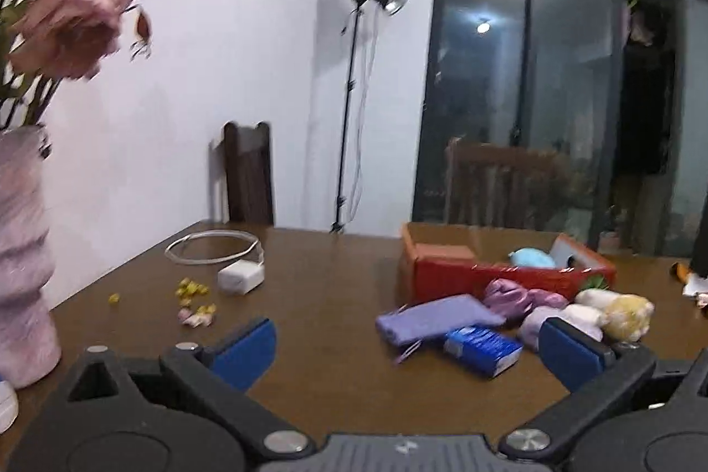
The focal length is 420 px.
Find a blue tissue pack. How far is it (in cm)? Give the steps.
Pixel: (480, 348)
Edge pixels: (446, 334), (514, 363)
Size in the image = sqrt((514 - 446)^2 + (363 - 334)^2) = 74 px
Actual size: about 8.2 cm
Distance from the camera = focal length * actual size / size in the image = 420 * 8.2 / 74 = 46.5 cm
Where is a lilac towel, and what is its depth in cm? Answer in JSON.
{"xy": [433, 318], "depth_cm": 47.6}
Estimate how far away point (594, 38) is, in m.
2.19
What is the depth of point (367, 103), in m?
2.11
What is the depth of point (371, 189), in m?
2.21
